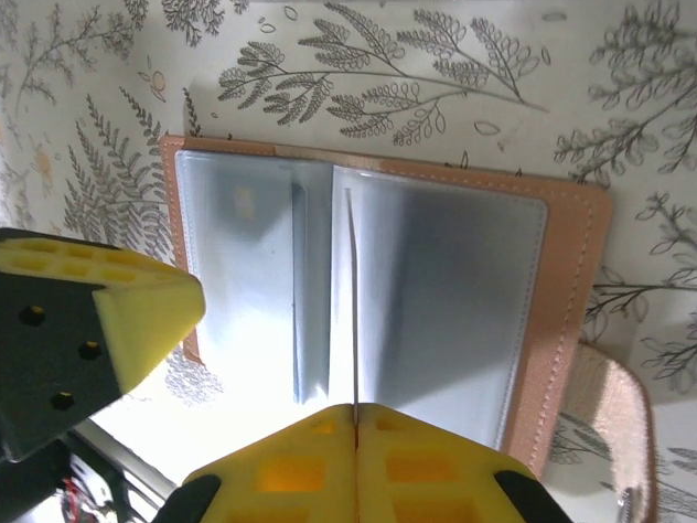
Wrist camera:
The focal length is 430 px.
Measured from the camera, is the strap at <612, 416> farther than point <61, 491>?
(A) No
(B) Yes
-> A
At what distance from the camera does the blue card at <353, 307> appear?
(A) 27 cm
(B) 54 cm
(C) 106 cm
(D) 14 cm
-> D
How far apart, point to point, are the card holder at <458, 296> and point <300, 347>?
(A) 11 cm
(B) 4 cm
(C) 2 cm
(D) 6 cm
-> D
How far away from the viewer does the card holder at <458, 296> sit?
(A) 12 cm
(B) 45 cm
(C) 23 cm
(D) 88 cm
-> A
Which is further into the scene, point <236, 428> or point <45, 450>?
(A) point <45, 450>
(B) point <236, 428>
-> A
